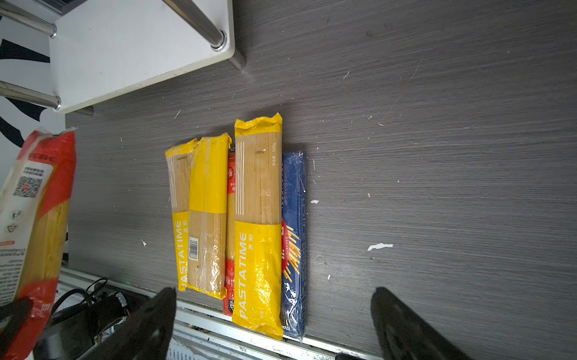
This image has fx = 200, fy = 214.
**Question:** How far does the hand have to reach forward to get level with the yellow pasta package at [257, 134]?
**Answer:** The yellow pasta package at [257, 134]: 0.243 meters.

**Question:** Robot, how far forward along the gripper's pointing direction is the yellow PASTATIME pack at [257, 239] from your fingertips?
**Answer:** That'd be 0.172 meters.

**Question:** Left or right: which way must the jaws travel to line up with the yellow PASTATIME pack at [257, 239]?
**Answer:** Confirmed: left.

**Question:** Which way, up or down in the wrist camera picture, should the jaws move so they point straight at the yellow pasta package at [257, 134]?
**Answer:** Up.

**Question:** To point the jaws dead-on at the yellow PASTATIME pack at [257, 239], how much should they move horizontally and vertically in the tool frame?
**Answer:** Move the gripper 0.035 meters to the left and 0.120 meters down.

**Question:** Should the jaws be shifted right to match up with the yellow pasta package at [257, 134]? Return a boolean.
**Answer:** false

